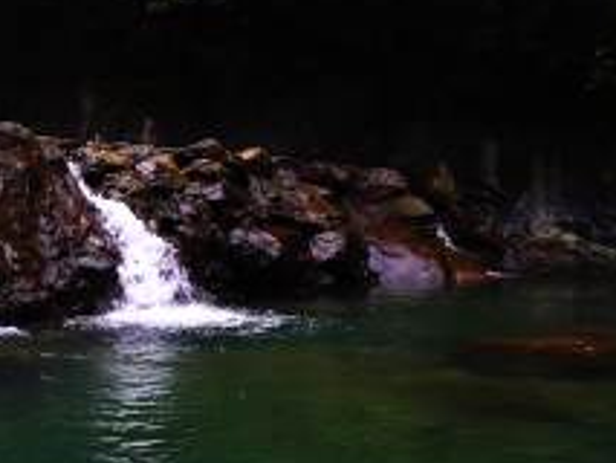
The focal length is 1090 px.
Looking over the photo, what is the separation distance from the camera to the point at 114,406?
22.6ft

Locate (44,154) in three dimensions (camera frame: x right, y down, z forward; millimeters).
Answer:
(-3005, -878, 12523)

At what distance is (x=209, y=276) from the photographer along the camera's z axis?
42.6 feet

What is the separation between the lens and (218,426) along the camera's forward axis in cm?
632

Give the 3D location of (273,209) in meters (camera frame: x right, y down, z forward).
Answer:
(-0.44, -0.28, 13.97)

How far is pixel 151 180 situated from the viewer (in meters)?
13.3

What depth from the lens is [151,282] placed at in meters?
12.3

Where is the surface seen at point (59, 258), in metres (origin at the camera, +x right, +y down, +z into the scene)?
(-2.60, 0.29, 11.48)

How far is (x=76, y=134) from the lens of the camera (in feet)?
64.0

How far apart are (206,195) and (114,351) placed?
4.56m

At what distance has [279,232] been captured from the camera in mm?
13711

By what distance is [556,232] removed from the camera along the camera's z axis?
1699 centimetres

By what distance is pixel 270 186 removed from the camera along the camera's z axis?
14.6 m
